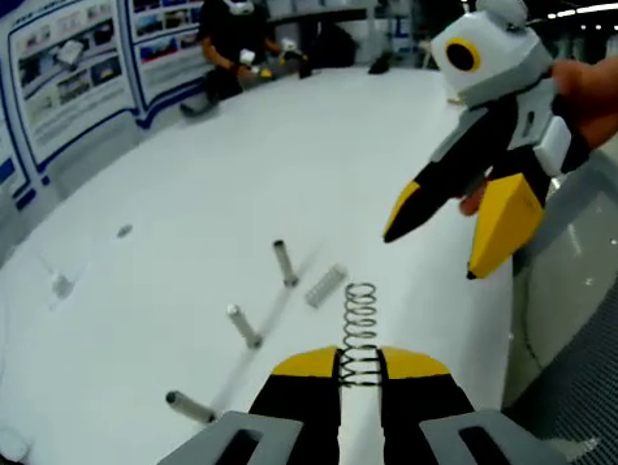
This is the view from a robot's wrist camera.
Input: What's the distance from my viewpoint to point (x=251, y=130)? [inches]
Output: 28.6 in.
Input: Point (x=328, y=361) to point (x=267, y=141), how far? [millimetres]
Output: 617 mm.
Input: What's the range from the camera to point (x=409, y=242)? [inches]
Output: 12.3 in.
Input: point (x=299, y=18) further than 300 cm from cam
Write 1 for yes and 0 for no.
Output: 0
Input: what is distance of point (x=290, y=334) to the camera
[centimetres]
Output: 25.0 cm.
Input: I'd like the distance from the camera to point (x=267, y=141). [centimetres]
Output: 63.9 cm.
